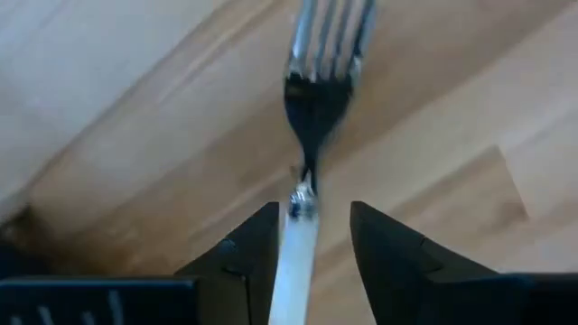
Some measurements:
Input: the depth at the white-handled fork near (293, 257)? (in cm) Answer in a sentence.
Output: Measured from the camera, the white-handled fork near (293, 257) is 12.0 cm away.
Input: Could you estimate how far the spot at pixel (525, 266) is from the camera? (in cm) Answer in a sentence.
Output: The spot at pixel (525, 266) has a depth from the camera of 14.0 cm.
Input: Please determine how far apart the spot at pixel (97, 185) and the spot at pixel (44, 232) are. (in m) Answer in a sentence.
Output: Measured in 3D, the distance from the spot at pixel (97, 185) to the spot at pixel (44, 232) is 0.030 m.
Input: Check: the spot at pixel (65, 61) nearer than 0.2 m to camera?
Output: yes
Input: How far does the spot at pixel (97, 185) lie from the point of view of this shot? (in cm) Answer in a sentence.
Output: The distance from the camera to the spot at pixel (97, 185) is 10.4 cm.
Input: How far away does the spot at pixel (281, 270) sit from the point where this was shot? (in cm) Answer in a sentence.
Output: Along the camera's viewing axis, the spot at pixel (281, 270) is 12.0 cm out.
